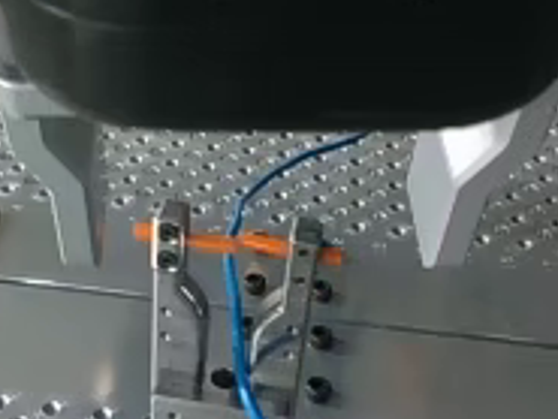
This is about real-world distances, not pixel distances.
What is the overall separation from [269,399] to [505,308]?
9.67 inches

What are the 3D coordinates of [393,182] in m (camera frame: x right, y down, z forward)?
(0.061, -0.015, 0.497)

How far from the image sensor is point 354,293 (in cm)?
41.9

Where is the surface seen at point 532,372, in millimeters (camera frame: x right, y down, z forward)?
(104, 67, 391)

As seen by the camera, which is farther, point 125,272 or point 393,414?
point 125,272

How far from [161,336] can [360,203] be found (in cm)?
29.5

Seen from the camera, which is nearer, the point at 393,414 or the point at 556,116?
the point at 393,414

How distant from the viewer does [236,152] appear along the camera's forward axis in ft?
1.667

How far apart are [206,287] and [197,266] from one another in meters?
0.015

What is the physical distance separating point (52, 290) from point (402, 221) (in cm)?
17.8

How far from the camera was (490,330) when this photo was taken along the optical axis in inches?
16.10

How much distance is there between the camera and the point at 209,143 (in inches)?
20.22

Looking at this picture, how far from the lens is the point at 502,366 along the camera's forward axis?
1.283ft

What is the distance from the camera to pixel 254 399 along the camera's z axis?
19.7cm

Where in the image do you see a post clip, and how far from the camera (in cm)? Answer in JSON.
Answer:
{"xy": [176, 311], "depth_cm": 18.9}

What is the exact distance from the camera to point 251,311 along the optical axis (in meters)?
0.402

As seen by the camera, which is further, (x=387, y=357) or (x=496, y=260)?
(x=496, y=260)

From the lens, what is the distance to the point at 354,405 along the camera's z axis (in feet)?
1.199
